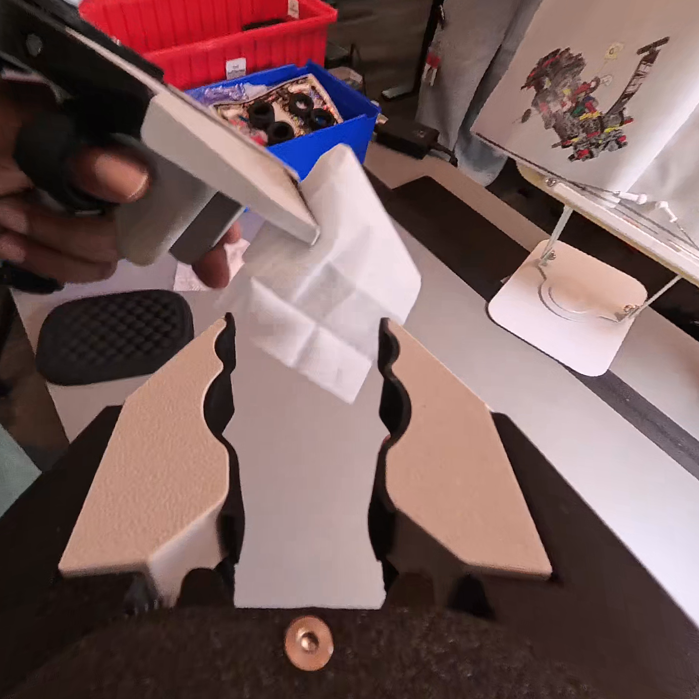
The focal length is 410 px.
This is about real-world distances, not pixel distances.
As the crow flies, the spot at pixel x=81, y=287 to the spot at pixel x=270, y=446 is 357mm.
Of the two, the spot at pixel x=552, y=616 and the spot at pixel x=336, y=424, the one nearest the camera is the spot at pixel x=552, y=616.
The camera is separated from the spot at pixel x=651, y=565 by 434mm.
The direct distance between the spot at pixel x=336, y=424 and the spot at pixel x=82, y=182 works out to 378mm.
